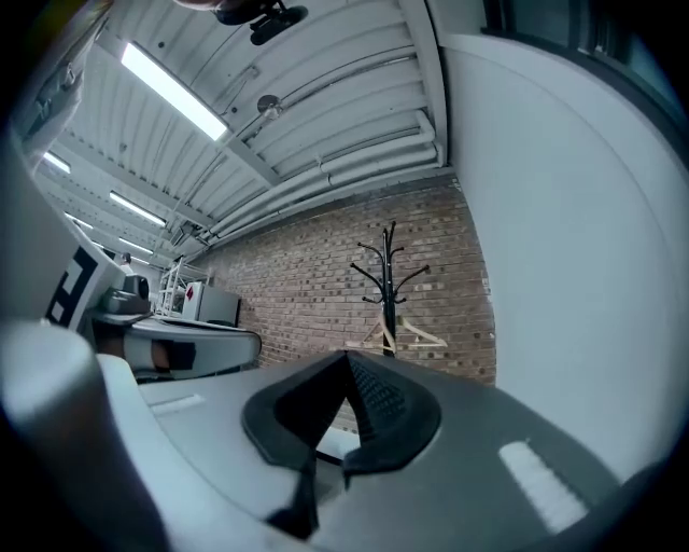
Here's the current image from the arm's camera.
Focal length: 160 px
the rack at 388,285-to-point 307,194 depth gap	0.74 meters
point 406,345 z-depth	1.00 meters
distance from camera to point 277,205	1.62 meters
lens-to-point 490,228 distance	0.78 meters
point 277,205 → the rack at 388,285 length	1.54 meters
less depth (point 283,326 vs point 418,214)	point 418,214
